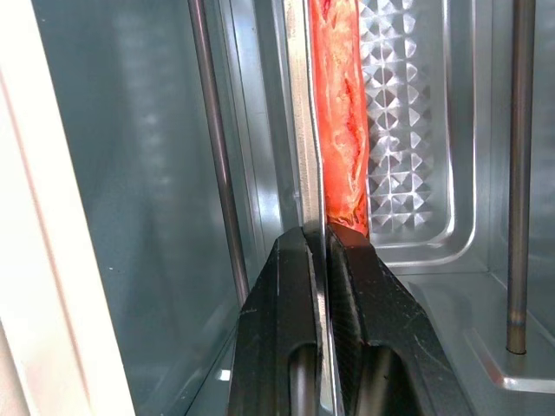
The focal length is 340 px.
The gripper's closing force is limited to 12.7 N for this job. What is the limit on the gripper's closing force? The closing force is limited to 12.7 N.
What distance separates the point @ (341, 131) from the camera in cm? 9.4 centimetres
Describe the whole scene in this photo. A dark gripper points into a grey area with smooth surfaces and two thin rods. Beyond its tips are a long, narrow strip and a red-orange item lying beside a silvery panel with a raised diamond pattern. A pale band runs down the left side.
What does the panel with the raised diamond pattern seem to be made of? It seems to be made of shiny metal.
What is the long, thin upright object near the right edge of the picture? It is a dark, slender rod.
